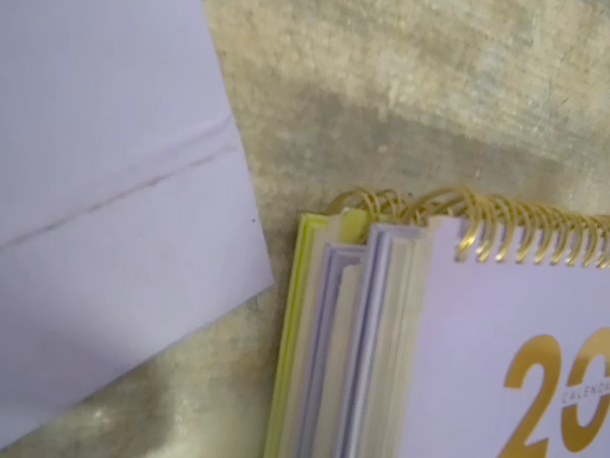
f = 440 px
**Say the depth of the spot at x=125, y=402. Answer in a sentence.**
The distance between the lens and the spot at x=125, y=402 is 3.7 inches.

**Of the two, the spot at x=65, y=43 and the spot at x=332, y=204, which is closest to the camera? Answer in a sentence.**
Between the spot at x=332, y=204 and the spot at x=65, y=43, the nearer to the camera turns out to be the spot at x=65, y=43.

**Tell me how far into the scene the spot at x=86, y=59 sits, measured from the camera. Answer in a sentence.**
The camera is separated from the spot at x=86, y=59 by 3.2 inches.

**How far back from the lens is the spot at x=446, y=323? Answer in a sentence.**
The distance between the lens and the spot at x=446, y=323 is 3.9 inches.

**Length of the straight line joining the spot at x=147, y=355 and the spot at x=65, y=43? Answer in a sentence.**
The actual distance between the spot at x=147, y=355 and the spot at x=65, y=43 is close to 2.4 inches.

**How far into the scene is the spot at x=147, y=355, counting from the camera? Answer in a sentence.**
The distance between the lens and the spot at x=147, y=355 is 3.7 inches.

**the spot at x=186, y=345 further than 2 inches from cam**
Yes

